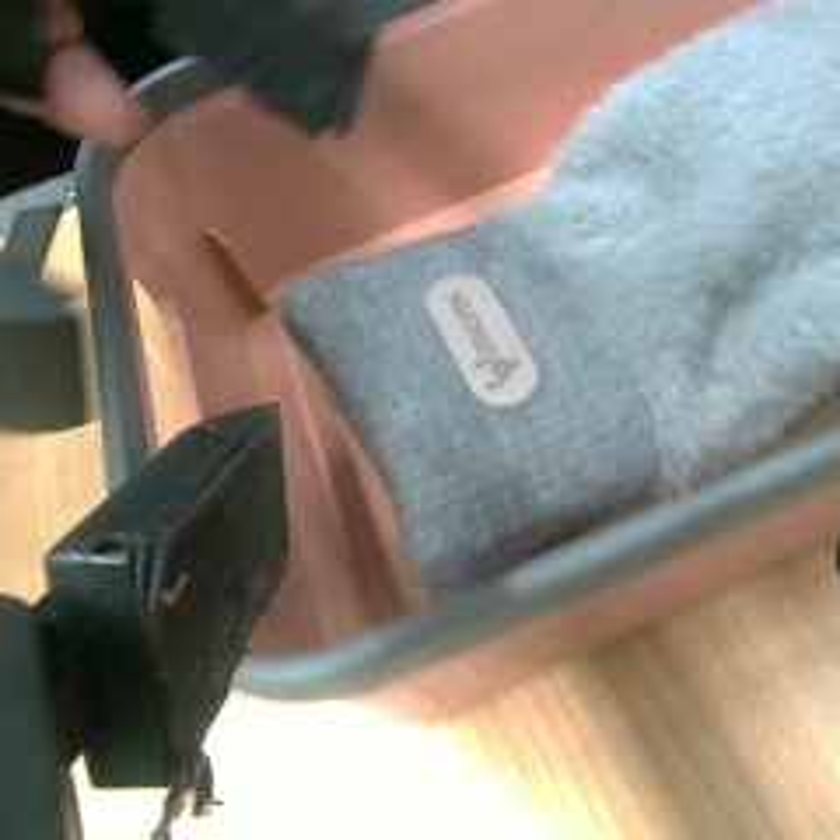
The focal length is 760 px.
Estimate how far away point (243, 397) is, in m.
0.246
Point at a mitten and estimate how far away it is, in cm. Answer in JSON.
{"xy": [677, 299], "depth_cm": 18.2}
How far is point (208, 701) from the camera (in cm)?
7.3
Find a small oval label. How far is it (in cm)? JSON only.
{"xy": [481, 337], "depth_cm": 17.4}
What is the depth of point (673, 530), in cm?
12.6
